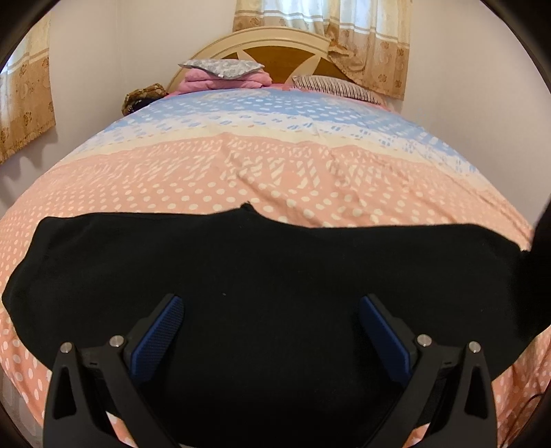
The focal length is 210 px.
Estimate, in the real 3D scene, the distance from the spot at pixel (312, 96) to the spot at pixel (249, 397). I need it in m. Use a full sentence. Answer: Going straight from the spot at pixel (312, 96) to the spot at pixel (249, 397) covers 1.18 m.
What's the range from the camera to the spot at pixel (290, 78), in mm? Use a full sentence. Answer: The estimated depth of the spot at pixel (290, 78) from the camera is 1328 mm.
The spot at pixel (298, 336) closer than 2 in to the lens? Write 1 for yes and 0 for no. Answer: 0
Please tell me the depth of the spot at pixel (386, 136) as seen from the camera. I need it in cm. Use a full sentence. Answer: Seen from the camera, the spot at pixel (386, 136) lies at a depth of 47 cm.
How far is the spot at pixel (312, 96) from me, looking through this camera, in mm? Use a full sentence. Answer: The spot at pixel (312, 96) has a depth from the camera of 907 mm.
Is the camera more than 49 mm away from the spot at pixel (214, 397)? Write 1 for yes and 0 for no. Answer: 1
